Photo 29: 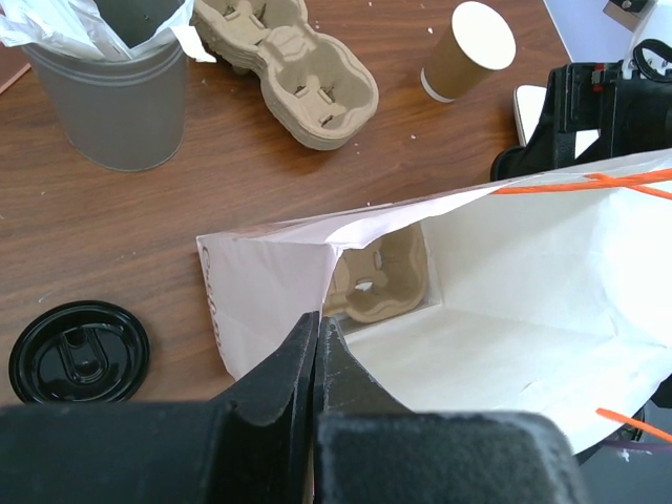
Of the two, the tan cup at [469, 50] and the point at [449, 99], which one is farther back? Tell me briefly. The point at [449, 99] is more distant.
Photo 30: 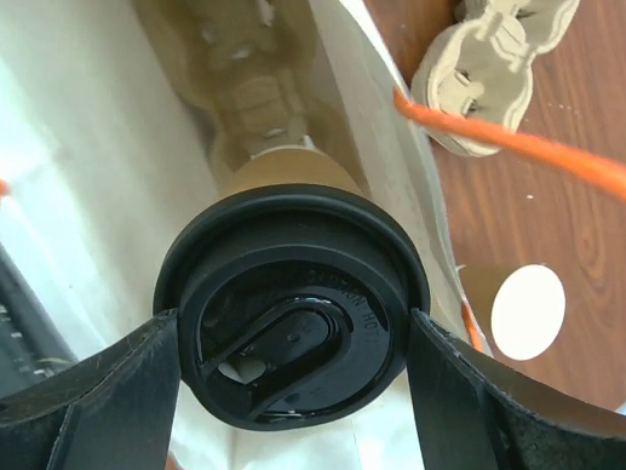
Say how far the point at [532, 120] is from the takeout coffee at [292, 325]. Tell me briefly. 50.0 centimetres or so.
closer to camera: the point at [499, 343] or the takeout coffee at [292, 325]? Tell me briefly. It's the takeout coffee at [292, 325].
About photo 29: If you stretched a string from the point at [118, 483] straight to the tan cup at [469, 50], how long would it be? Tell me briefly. Around 51.7 centimetres.
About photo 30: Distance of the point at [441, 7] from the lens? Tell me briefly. It's roughly 47.8 centimetres from the lens.
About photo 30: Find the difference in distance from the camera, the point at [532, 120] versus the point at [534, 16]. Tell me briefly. 7.2 centimetres farther.
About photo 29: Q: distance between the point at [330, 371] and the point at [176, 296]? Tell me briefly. I get 31.6 centimetres.
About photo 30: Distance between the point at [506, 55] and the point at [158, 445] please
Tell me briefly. Around 44.8 centimetres, point to point.
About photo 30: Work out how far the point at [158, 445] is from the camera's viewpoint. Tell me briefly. About 9.5 centimetres from the camera.
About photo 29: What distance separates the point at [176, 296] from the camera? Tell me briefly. Maybe 37.2 centimetres.
